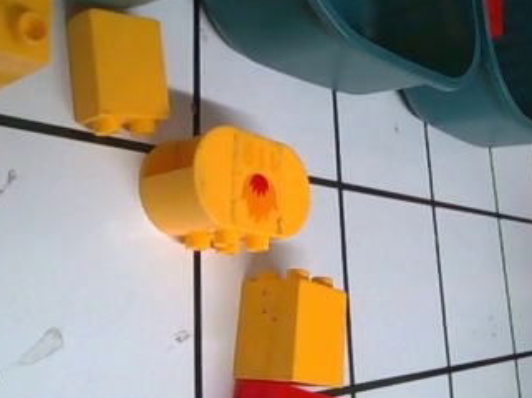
A grasp on the yellow brick located at (294, 329) requires a jaw opening of about 4.5 cm.
The yellow brick located at (294, 329) has a depth from the camera of 25.0 cm.
